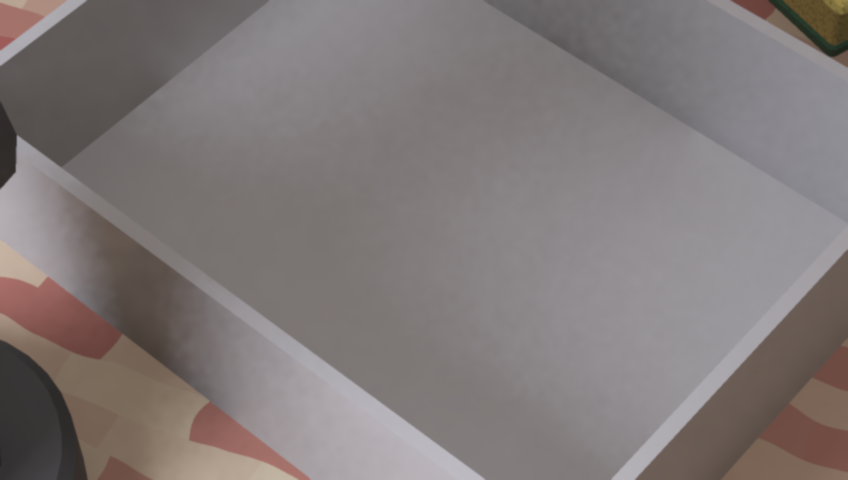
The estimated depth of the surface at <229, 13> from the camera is 79.1 cm.
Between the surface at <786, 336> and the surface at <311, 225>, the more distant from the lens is the surface at <311, 225>.
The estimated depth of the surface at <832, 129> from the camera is 70.8 cm.
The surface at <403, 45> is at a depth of 79.3 cm.
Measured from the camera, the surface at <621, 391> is 69.4 cm away.
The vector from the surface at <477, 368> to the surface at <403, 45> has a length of 15.5 cm.
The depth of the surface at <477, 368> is 70.1 cm.
